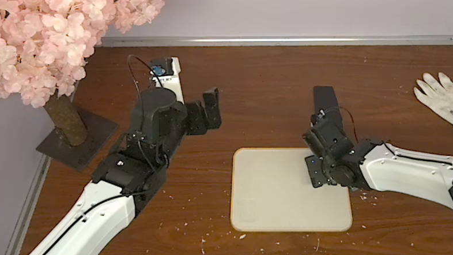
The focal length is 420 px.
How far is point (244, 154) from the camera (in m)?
0.992
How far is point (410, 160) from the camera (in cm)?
60.0
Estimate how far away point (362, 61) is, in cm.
119.5
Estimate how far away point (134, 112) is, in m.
0.574
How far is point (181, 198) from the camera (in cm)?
93.1
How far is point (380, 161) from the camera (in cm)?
63.9
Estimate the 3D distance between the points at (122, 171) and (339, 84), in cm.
70.1
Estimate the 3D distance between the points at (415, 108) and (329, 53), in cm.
28.2
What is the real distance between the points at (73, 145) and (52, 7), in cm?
46.3
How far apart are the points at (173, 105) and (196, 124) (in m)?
0.131
